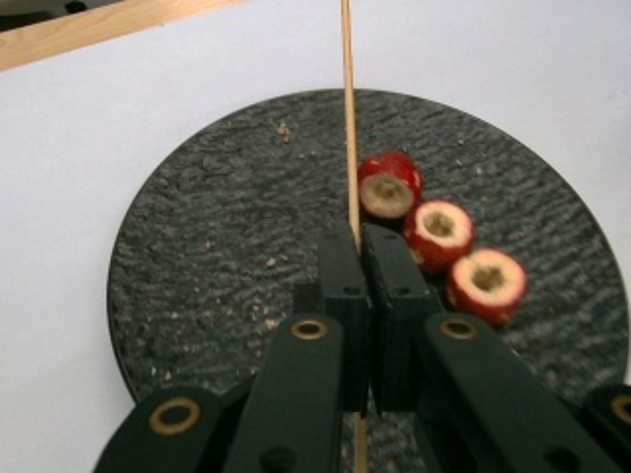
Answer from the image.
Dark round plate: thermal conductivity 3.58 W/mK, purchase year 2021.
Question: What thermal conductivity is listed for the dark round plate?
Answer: The listed thermal conductivity of the dark round plate is 3.58 W/mK.

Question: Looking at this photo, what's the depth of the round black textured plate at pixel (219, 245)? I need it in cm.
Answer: 18.9

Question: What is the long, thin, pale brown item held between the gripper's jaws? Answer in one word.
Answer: Skewer

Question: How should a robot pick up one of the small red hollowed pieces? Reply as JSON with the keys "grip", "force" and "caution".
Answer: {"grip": "hold it by its sides", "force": "gentle", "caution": "avoid crushing it or bumping the pieces next to it"}

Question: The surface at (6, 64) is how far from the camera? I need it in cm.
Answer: 31.8

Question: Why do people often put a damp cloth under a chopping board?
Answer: A damp cloth stops the board from sliding around while they cut.

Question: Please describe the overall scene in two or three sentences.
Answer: A dark gripper holds a thin wooden stick above a round, dark, rough-surfaced plate on a white surface. Three small red pieces of fruit with hollowed centres sit on the right side of the plate, and a few crumbs are scattered across it.

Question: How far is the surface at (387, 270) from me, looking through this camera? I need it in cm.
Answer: 8.6

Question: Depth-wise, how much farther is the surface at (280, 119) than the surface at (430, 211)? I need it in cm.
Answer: 4.5

